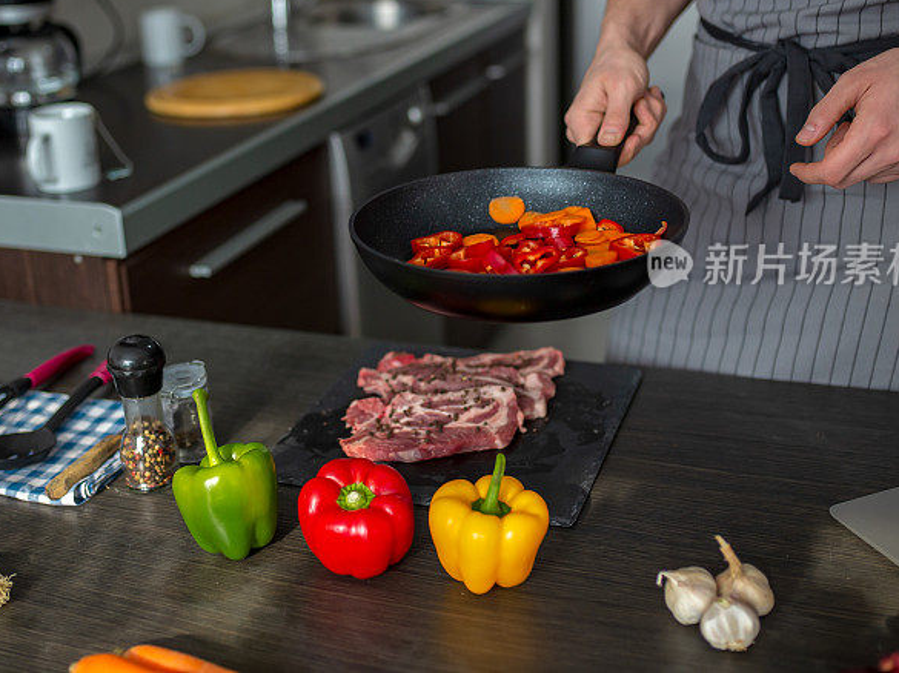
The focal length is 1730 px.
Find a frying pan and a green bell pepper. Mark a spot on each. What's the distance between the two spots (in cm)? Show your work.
Frying pan: pixel (472, 215), depth ≈ 155.7 cm
Green bell pepper: pixel (228, 493), depth ≈ 132.9 cm
Difference across the image ≈ 29.7 cm
Depth difference = 155.7 − 132.9 = 22.8 cm
Distance = √(difference across the image² + depth difference²) = √(29.7² + 22.8²) = 37.4 cm
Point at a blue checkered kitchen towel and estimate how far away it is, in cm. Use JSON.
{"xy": [3, 423], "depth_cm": 158.4}
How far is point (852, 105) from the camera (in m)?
1.499
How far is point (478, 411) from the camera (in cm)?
151.4
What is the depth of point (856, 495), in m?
1.401
